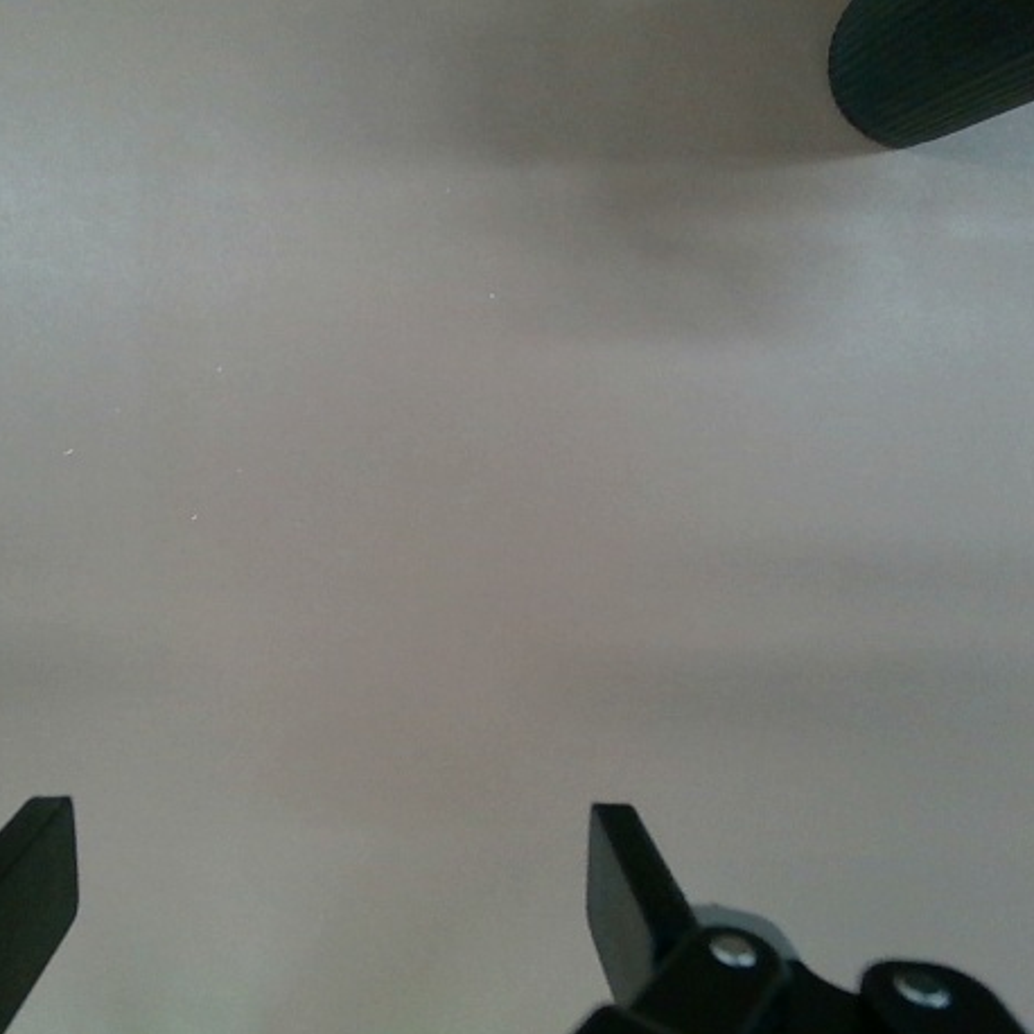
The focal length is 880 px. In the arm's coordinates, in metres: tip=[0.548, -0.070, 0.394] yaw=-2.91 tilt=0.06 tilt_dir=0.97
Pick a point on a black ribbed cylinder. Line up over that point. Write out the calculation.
Black ribbed cylinder: pixel (942, 46)
Going straight down, the gripper lands at: (404, 502)
Gap right in the image: about 0.241 m
Gap up in the image: about 0.220 m
Image right, in the arm's axes = (cos(yaw), sin(yaw)) = (cos(-2.91), sin(-2.91)) = (-0.973, -0.230)
Image up, in the arm's axes = (-sin(yaw), cos(yaw)) = (0.230, -0.973)
Move = gap right * image right + gap up * image up = 0.241 * (-0.973, -0.230) + 0.220 * (0.230, -0.973) = (-0.184, -0.269) m
New position = tip + move = (0.548, -0.070) + (-0.184, -0.269) = (0.364, -0.339) m
Distance to move = sqrt((-0.184)^2 + (-0.269)^2) = 0.326 m
Lined up before the move (within 0.02 m)? 0.326 >= 0.02, so no
